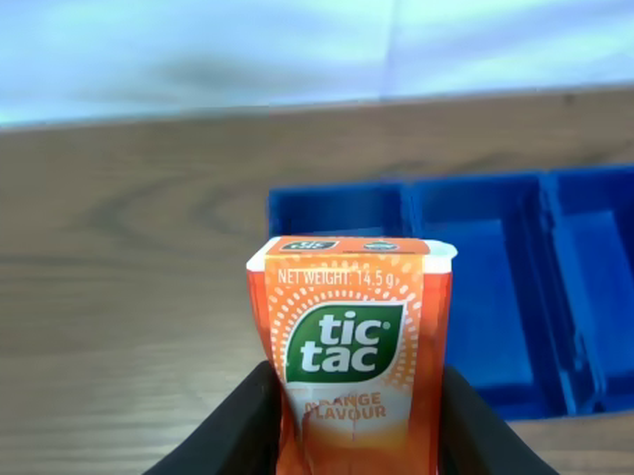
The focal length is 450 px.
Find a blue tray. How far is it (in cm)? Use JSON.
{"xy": [585, 341], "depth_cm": 28.1}
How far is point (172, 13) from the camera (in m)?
0.306
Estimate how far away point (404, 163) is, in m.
0.414
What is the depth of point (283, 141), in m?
0.420
